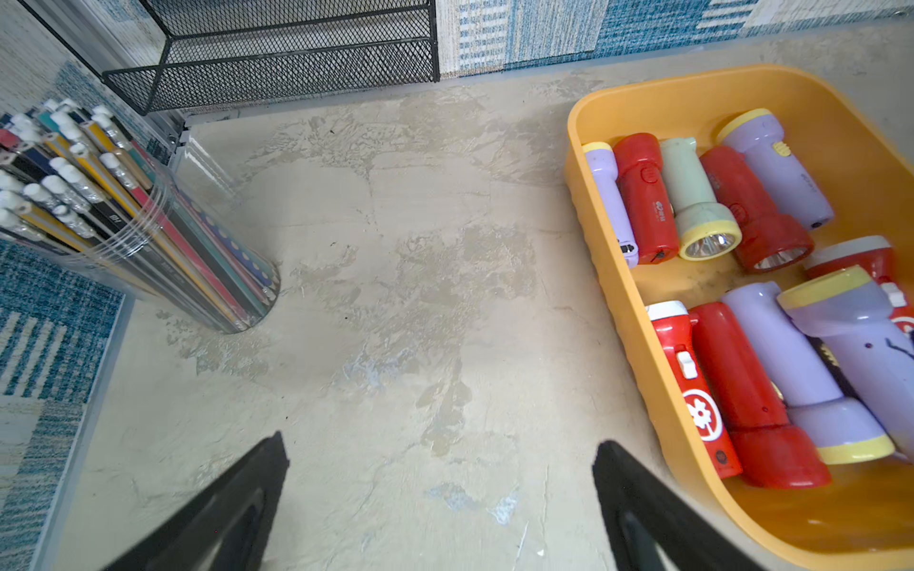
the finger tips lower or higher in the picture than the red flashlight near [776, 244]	lower
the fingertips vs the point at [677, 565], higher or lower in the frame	higher
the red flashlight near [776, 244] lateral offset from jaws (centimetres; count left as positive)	-27.9
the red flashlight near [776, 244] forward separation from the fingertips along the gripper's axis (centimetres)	18.7
